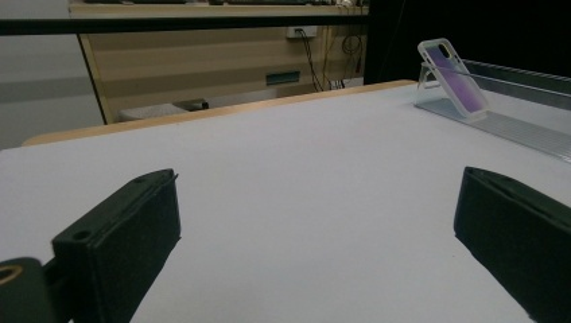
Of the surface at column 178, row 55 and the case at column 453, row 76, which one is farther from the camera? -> The surface at column 178, row 55.
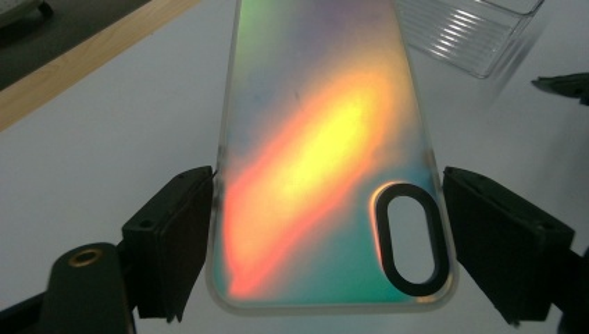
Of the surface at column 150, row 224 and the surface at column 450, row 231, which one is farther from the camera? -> The surface at column 450, row 231.
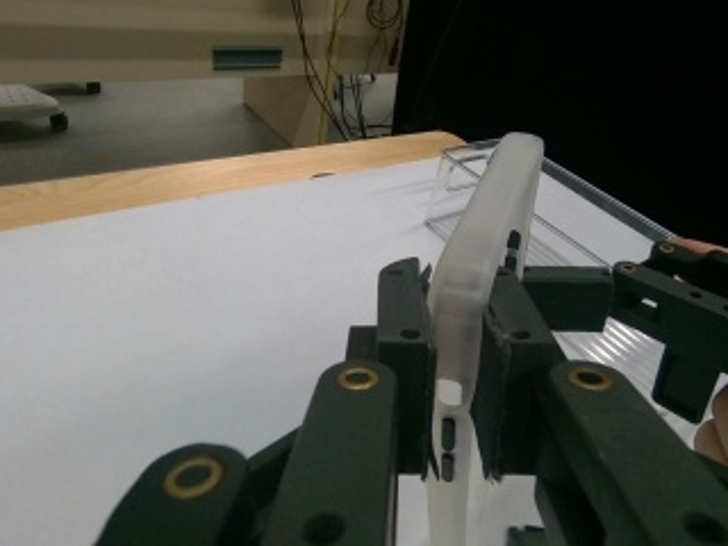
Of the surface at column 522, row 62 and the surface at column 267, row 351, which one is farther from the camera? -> The surface at column 522, row 62.
